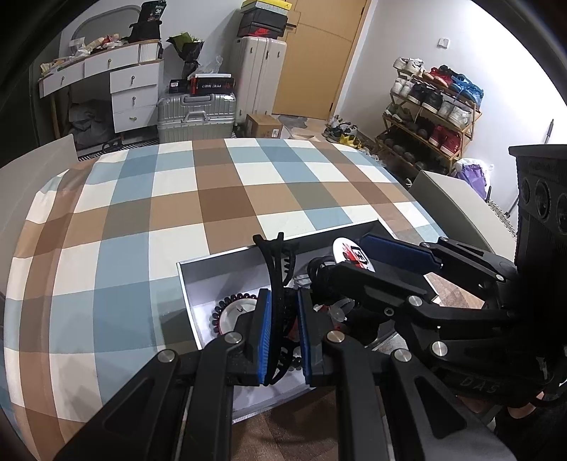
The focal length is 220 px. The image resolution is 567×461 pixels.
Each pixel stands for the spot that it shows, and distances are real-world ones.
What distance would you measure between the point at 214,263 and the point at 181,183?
18.9cm

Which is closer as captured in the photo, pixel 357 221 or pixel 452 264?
pixel 452 264

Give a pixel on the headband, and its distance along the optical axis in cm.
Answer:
[274, 270], 13.1 cm

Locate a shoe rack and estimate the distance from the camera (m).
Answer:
(434,106), 0.921 m

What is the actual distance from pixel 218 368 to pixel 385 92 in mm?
2215

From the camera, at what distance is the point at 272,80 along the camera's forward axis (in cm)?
119.9

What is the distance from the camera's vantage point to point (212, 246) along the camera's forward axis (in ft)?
0.70

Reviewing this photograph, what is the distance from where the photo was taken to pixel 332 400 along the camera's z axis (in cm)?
13.8

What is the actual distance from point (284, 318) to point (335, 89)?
2.48 metres

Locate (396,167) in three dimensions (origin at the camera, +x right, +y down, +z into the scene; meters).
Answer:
(0.833, -0.557, 1.399)

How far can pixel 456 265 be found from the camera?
0.11 m

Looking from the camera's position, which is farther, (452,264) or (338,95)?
(338,95)

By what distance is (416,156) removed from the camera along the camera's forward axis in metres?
1.23

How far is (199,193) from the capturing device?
0.867ft

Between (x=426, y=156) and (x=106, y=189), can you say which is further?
(x=426, y=156)

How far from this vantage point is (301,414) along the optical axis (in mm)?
128

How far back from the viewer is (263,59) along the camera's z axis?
1.04 m

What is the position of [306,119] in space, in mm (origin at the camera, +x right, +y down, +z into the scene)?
(233, -1287, 2015)

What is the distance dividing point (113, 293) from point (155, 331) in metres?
0.06
